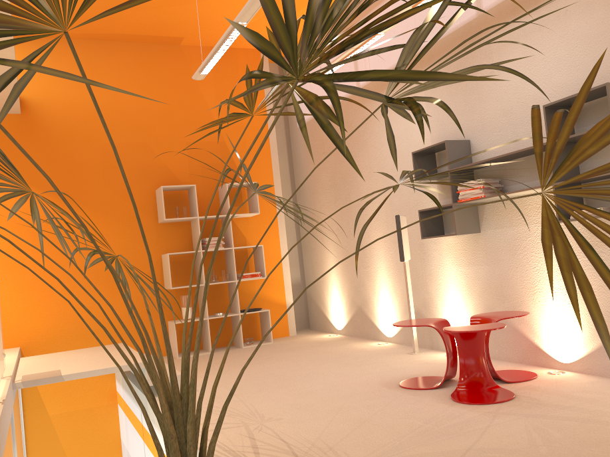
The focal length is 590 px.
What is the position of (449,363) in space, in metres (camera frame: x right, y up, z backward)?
(1.02, -0.96, -4.17)

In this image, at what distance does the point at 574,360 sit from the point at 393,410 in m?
1.46

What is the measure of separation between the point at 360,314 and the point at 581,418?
384cm

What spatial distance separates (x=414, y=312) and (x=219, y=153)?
339 centimetres

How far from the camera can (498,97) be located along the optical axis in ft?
15.3

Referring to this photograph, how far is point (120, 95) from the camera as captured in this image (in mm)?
7098

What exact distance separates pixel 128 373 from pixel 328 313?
268 centimetres

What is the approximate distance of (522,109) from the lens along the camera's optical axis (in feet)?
14.6

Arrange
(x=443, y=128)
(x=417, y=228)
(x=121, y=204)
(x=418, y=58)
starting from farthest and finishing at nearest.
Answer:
(x=121, y=204) → (x=417, y=228) → (x=443, y=128) → (x=418, y=58)

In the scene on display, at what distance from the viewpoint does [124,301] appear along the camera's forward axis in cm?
165

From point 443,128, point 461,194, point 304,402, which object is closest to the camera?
point 304,402

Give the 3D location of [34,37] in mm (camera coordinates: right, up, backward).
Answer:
(-598, 423, -1297)

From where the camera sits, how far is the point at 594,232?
1440 millimetres

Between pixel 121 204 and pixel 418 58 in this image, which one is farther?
pixel 121 204

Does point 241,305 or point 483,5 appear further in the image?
point 241,305

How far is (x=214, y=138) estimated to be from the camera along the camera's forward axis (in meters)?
7.54

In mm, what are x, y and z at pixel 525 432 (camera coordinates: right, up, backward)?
(1120, -1038, -3003)

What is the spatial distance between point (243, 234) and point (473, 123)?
3581 millimetres

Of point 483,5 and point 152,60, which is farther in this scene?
point 152,60

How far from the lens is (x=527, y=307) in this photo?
14.9ft

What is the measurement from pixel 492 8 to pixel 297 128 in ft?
12.4

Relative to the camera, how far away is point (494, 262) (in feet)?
15.8

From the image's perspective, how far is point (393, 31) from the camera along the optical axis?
588 cm
